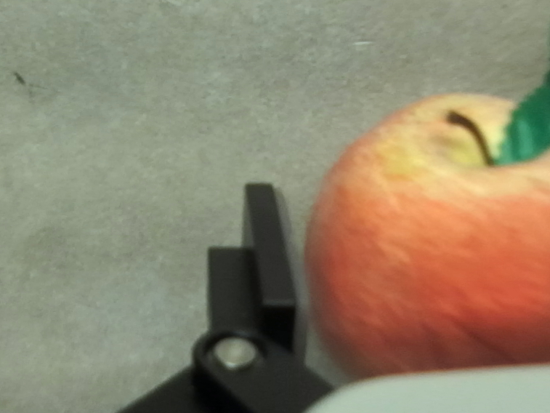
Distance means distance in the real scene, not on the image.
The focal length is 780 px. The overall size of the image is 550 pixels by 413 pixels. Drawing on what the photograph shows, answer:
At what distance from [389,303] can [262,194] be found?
0.107 feet

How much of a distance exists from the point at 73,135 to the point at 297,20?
2.75 inches

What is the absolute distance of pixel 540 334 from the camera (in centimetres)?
14.7

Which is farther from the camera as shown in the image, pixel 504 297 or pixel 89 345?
pixel 89 345

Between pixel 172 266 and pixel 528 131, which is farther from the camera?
pixel 172 266

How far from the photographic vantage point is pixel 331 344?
6.66 inches

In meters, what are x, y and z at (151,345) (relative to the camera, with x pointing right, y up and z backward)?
(-0.038, -0.043, -0.237)

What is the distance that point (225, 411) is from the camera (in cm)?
10.3

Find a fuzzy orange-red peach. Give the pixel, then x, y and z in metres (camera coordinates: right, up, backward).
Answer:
(486, 273), at (0.037, -0.012, -0.146)

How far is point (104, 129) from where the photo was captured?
214 mm

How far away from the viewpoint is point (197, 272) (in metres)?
0.23

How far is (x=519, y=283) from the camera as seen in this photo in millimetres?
146

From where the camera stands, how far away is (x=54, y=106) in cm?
21.2

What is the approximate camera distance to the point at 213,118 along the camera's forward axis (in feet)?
0.69

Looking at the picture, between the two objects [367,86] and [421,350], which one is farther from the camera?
[367,86]

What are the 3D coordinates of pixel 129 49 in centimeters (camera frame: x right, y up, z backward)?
(-3.9, 4.2, -20.5)

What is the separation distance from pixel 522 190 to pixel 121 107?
4.36 inches
